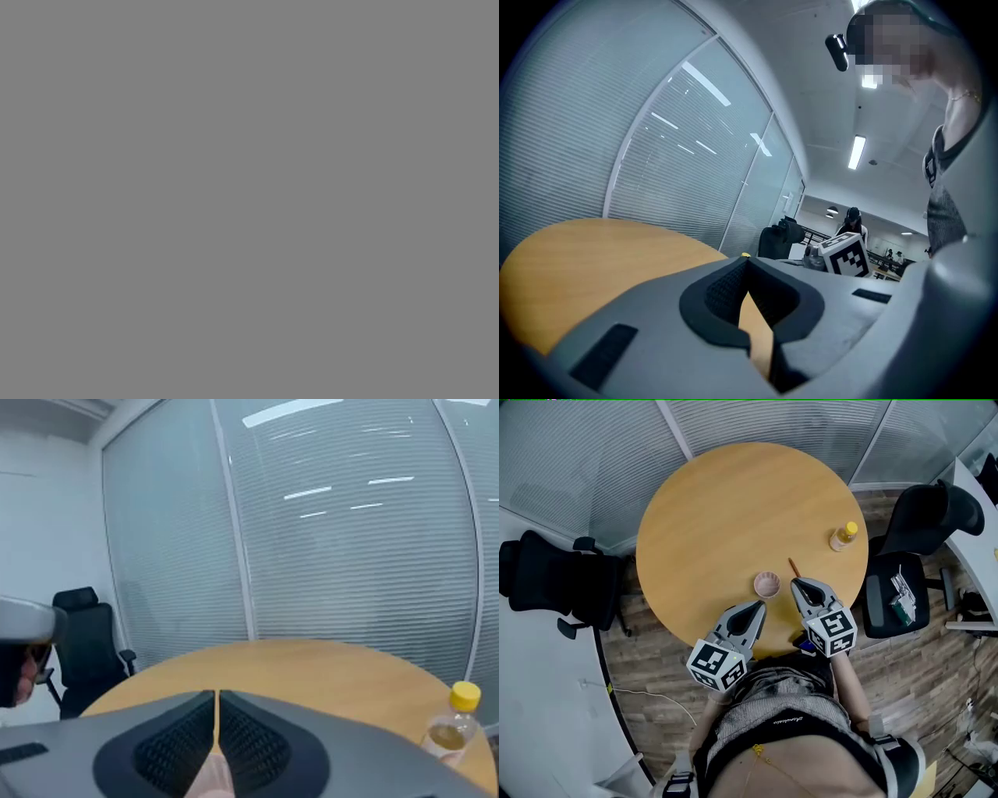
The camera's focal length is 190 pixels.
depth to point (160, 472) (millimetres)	960
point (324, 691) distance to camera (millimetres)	477
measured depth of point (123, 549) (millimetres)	1169
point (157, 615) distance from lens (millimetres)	1174
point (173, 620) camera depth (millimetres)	1132
